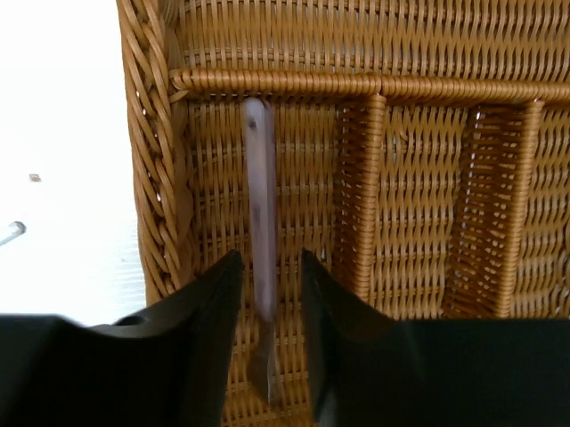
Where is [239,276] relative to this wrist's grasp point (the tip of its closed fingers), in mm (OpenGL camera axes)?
(-11, -5, 19)

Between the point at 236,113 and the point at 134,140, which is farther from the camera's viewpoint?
the point at 236,113

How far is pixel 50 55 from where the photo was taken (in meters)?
0.181

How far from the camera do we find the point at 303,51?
7.67 inches

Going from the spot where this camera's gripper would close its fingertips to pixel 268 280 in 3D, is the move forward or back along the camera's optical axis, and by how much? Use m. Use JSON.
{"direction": "forward", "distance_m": 0.058}

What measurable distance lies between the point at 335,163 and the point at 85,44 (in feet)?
0.491

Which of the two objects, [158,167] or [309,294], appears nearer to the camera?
[309,294]

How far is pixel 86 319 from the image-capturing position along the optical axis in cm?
22.1

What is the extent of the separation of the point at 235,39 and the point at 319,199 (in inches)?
3.98

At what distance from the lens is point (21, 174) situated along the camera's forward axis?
0.193 meters

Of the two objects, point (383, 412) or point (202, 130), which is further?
point (202, 130)

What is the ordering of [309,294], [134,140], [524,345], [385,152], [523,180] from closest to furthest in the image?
[524,345]
[309,294]
[134,140]
[523,180]
[385,152]

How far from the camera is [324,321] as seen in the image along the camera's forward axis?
7.8cm

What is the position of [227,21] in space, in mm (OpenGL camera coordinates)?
(-31, 105, -184)

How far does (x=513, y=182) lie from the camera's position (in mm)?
184

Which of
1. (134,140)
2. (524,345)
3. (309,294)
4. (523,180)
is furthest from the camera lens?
(523,180)

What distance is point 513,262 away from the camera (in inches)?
7.43

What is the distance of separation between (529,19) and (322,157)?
6.06 inches

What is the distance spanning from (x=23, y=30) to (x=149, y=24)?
0.094 m

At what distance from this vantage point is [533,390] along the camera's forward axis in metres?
0.030

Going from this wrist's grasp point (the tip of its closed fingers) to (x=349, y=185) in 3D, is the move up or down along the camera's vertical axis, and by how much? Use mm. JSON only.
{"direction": "up", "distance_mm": 35}

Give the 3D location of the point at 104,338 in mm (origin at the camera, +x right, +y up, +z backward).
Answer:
(-21, -14, -40)

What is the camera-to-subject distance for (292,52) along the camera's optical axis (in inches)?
7.62

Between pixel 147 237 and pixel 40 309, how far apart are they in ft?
0.400

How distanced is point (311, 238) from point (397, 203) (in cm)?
6.1

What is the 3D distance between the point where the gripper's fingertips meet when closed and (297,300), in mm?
87

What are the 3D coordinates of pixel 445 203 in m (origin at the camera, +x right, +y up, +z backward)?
(0.107, 0.010, -0.231)
